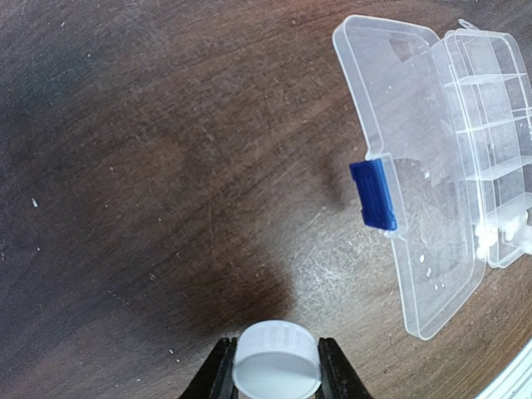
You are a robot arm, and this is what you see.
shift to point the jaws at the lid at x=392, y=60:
right 0.054m; up 0.104m
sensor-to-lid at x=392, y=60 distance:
0.112m
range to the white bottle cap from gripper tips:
0.020m
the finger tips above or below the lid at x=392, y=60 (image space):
below
